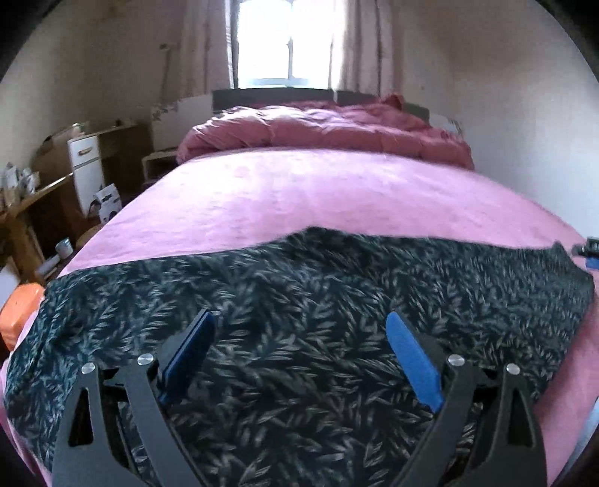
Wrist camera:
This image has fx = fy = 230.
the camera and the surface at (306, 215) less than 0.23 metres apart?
No.
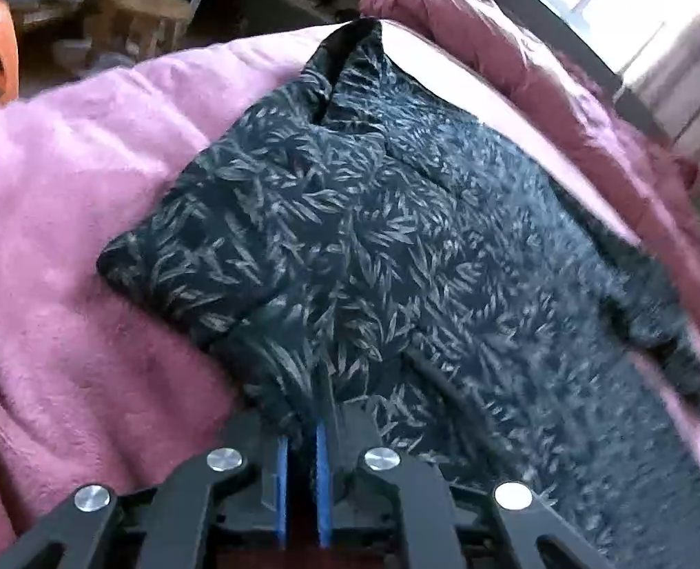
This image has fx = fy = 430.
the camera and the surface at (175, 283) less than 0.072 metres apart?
No.
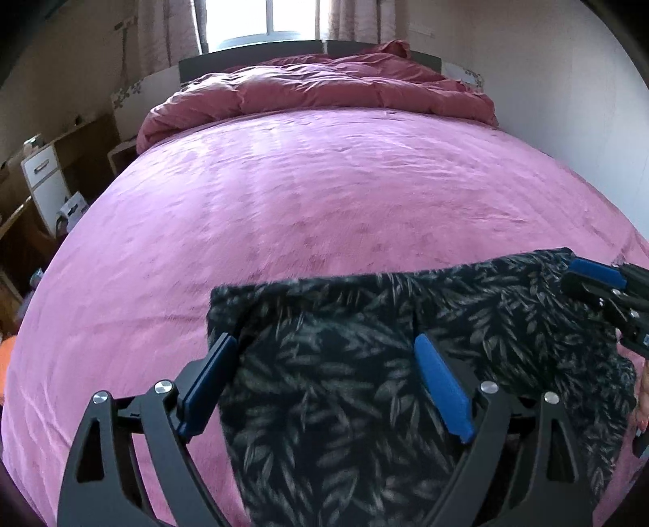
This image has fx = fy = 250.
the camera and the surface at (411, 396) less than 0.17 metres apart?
Yes.
